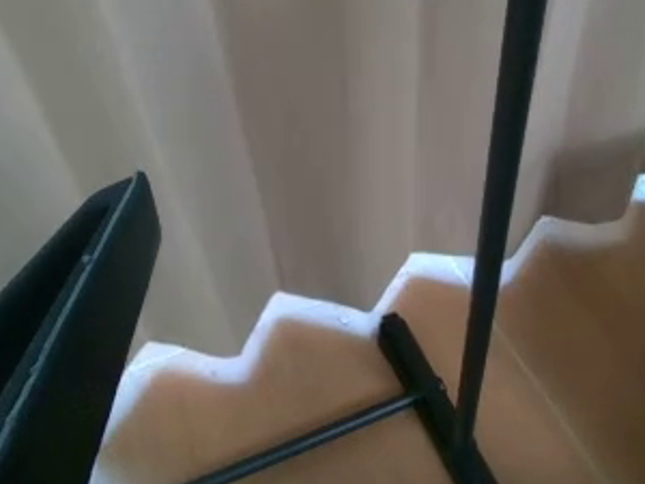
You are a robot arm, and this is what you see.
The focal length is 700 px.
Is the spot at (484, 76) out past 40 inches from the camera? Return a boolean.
false
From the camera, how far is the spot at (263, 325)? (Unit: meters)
0.958 meters
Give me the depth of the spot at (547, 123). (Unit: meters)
0.868 meters
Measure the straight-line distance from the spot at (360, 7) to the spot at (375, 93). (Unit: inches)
4.1 inches
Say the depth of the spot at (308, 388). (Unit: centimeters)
88.6 centimeters
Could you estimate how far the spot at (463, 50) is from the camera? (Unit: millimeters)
747 millimeters
